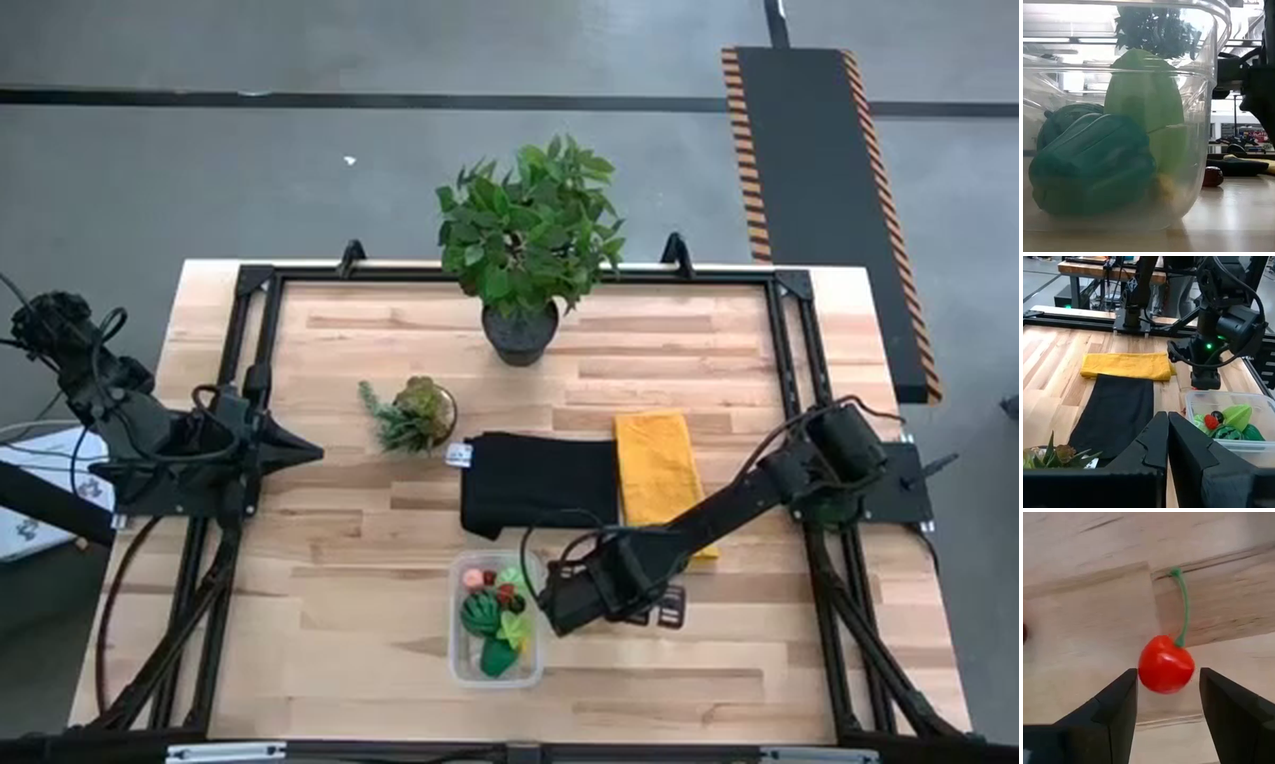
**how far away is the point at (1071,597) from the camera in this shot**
It's roughly 10.1 centimetres from the lens.

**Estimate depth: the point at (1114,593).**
Roughly 10.0 centimetres.

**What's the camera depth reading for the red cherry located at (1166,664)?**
I'd say 9.9 centimetres.

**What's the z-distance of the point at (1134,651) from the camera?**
I'd estimate 11.2 centimetres.

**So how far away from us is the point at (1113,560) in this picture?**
Maybe 9.4 centimetres.

